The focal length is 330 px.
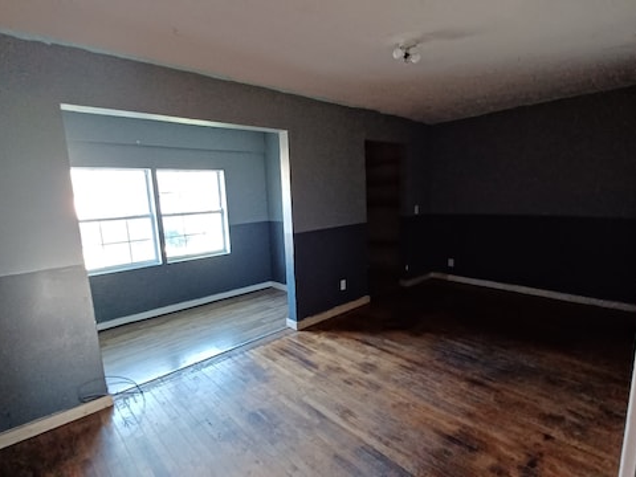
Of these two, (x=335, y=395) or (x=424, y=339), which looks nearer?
(x=335, y=395)

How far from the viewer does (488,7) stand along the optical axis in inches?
68.9

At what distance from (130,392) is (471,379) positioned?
8.53 feet

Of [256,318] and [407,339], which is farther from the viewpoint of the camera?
[256,318]

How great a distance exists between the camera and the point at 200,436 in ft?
6.74

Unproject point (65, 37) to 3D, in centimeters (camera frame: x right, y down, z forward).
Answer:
(-150, -119, 200)

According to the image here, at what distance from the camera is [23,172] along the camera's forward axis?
80.4 inches

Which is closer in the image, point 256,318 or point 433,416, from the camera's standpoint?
point 433,416

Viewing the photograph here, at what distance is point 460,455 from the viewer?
1.79 metres

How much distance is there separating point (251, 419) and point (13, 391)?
1.46m

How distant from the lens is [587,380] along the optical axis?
2.36 metres

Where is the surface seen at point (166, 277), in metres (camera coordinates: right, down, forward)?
(-1.93, 0.50, 4.25)

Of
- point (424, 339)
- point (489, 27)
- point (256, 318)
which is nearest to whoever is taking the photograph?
point (489, 27)

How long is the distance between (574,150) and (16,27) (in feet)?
16.5

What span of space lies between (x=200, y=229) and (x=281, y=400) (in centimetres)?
298

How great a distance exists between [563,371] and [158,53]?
3.76 meters

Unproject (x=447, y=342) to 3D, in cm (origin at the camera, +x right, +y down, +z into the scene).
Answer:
(123, 99, 307)

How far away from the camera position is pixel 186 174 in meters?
4.42

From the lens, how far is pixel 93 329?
2339 millimetres

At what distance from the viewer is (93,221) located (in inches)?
150

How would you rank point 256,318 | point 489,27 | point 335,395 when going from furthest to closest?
1. point 256,318
2. point 335,395
3. point 489,27

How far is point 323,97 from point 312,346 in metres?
2.50

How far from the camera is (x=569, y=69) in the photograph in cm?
279
